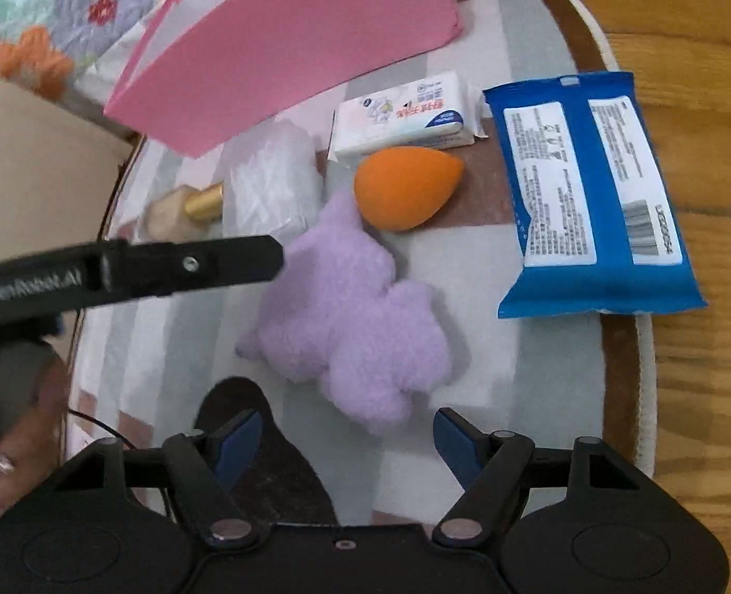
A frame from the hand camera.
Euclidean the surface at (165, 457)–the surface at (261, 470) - 0.13 metres
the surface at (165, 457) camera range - 0.08 metres
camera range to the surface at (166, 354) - 0.26 metres
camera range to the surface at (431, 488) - 0.14 metres
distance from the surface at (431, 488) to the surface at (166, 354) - 0.22 metres
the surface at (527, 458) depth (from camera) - 0.08 metres
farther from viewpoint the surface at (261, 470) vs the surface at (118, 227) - The surface at (118, 227)
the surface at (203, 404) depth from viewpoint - 0.23 metres
